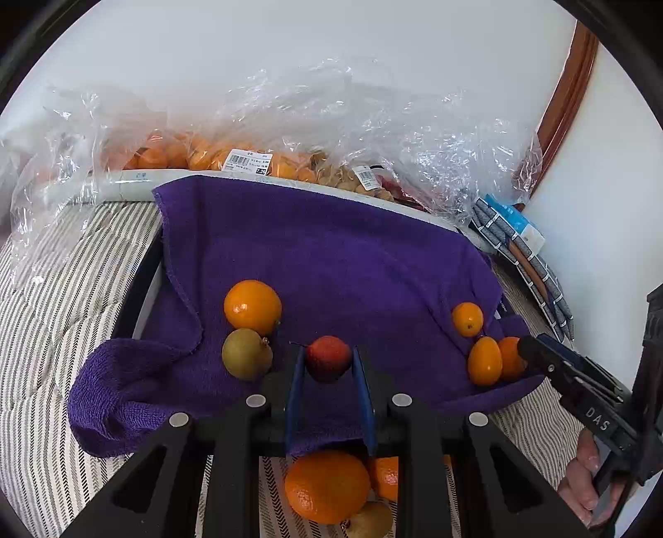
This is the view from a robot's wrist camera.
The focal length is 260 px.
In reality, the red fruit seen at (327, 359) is 0.9 in wide.
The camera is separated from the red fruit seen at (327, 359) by 4.3 in.
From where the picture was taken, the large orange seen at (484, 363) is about 6.5 in away.
